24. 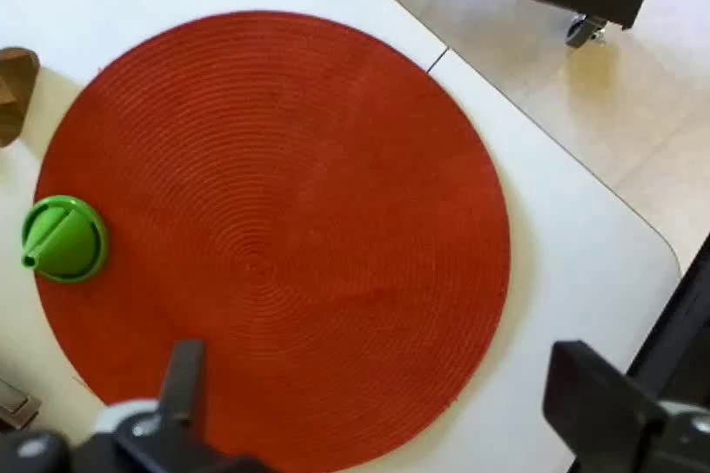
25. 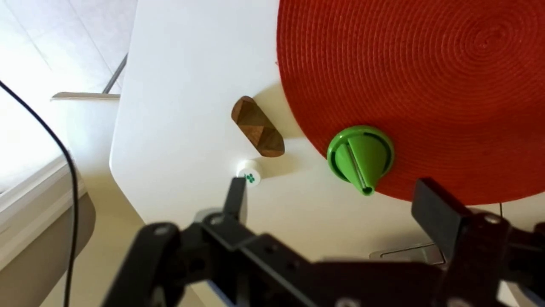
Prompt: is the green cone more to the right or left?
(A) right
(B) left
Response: A

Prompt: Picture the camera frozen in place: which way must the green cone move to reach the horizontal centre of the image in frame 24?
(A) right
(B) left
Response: A

